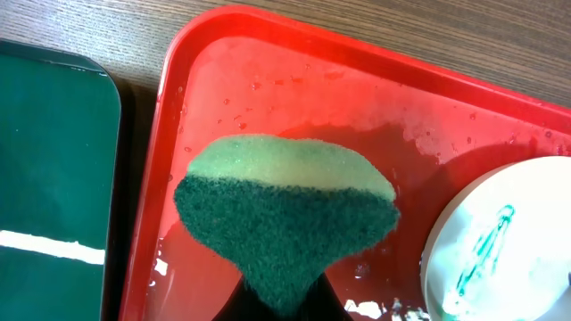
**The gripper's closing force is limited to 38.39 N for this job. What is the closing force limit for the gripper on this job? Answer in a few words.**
38.39 N

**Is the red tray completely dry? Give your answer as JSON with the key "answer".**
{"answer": "no"}

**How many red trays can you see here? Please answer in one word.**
One

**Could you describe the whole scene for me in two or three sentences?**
A soft-looking piece, dark green with a pale top band, is in the middle of the view above a wet red tray. A rounded white object with a green marking is at the right, and part of a green tray is at the left. A brown wood-grain surface shows along the top.

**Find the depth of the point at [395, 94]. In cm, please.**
approx. 21.3 centimetres

